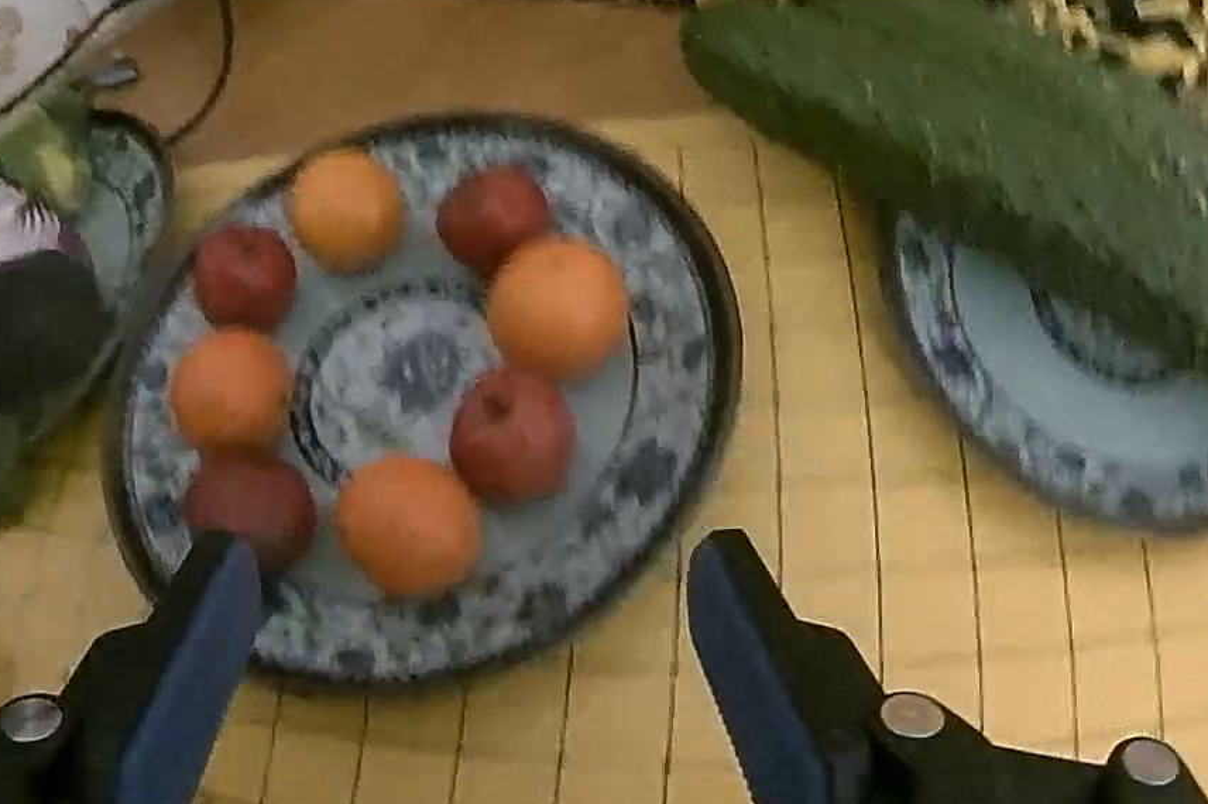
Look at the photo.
As seen in the frame, should the small plate at column 1091, row 416 be carried up or down to reach the cucumber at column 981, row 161? Answer: up
Which direction, right or left, would a robot push the cucumber to get it to the blue-patterned plate at column 385, row 351? Answer: left
The blue-patterned plate at column 385, row 351 doesn't move. Which way, right or left, does the small plate at column 1091, row 416 need to travel in the image to reach it? Answer: left
